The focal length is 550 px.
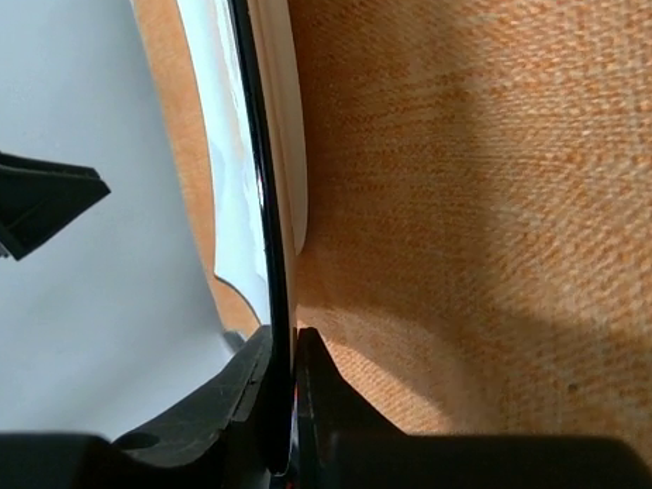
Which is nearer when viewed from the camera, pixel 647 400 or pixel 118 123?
pixel 647 400

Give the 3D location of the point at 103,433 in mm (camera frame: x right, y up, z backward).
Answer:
(-307, -260, -740)

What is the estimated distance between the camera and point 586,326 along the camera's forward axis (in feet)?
0.29

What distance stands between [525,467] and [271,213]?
3.33 inches

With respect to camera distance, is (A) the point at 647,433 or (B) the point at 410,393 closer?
(A) the point at 647,433

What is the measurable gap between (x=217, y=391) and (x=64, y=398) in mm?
728

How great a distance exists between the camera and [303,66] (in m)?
0.17

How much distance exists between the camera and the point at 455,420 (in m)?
0.14

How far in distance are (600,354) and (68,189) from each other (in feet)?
1.36

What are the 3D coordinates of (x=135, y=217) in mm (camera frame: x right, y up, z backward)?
(-251, 35, -722)

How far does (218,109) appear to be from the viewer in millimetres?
249

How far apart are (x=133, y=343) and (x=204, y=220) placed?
433 mm

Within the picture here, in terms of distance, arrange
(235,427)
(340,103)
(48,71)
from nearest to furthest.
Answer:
(235,427) → (340,103) → (48,71)

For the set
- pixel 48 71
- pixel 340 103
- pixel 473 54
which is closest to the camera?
pixel 473 54

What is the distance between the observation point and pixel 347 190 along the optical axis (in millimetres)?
163

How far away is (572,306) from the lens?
0.299 feet

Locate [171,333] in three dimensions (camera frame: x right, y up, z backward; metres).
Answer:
(-0.215, -0.123, -0.756)

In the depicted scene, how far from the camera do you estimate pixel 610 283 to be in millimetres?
82

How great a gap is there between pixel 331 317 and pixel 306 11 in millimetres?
101

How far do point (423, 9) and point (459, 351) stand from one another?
0.244 ft

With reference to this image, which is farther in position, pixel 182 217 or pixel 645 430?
pixel 182 217

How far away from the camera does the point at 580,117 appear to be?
8.0 centimetres

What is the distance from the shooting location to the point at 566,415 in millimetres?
99
